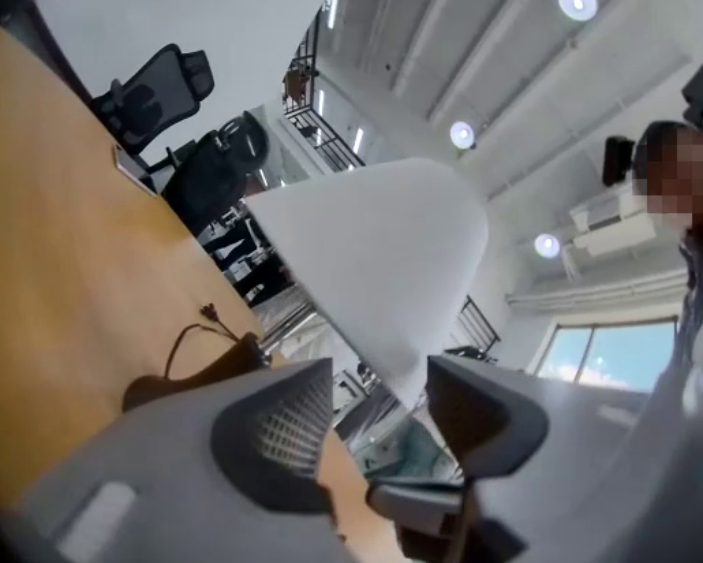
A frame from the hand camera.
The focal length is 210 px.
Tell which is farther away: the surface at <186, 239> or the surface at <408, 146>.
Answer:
surface at <408, 146>
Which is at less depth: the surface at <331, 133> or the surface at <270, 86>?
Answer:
surface at <270, 86>
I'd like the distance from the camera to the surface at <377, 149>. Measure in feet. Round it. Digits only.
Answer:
14
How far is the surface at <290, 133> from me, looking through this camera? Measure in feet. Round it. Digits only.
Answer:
12
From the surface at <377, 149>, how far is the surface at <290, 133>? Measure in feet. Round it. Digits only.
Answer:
7
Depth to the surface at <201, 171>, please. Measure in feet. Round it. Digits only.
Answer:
2
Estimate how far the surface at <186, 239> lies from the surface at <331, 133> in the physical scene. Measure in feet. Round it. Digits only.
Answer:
17
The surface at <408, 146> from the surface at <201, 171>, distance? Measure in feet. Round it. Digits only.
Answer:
15
